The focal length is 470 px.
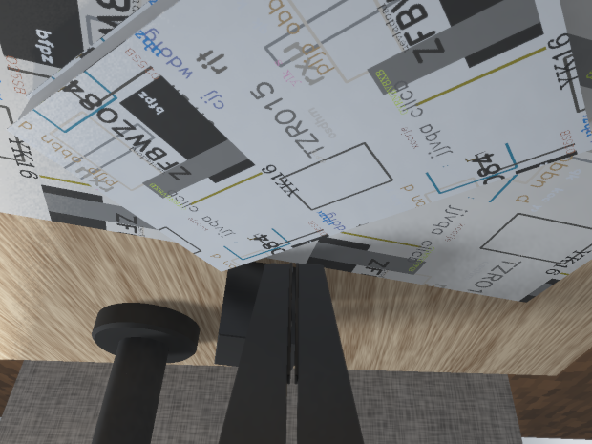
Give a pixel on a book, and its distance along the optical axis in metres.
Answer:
(309, 109), 0.183 metres

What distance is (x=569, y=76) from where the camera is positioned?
0.545 ft

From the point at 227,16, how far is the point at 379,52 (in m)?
0.053

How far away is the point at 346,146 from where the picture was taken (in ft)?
0.651

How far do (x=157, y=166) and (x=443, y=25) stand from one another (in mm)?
133

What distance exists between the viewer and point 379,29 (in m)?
0.154

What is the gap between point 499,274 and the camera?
1.053ft

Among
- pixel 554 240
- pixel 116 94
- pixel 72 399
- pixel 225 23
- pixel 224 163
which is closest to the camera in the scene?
pixel 225 23

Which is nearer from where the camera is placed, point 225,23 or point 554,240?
point 225,23

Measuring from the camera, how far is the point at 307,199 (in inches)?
8.98

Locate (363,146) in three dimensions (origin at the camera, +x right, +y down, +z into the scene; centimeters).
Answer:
(2.8, -3.2, 19.8)

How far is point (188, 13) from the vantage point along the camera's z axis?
0.153m

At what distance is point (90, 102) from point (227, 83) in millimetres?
57

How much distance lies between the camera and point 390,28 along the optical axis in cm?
15.4

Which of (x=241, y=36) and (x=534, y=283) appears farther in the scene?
(x=534, y=283)

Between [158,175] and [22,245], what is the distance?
0.163 metres

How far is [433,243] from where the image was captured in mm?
294

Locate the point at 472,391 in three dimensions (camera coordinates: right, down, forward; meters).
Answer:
(0.234, 0.225, 0.625)
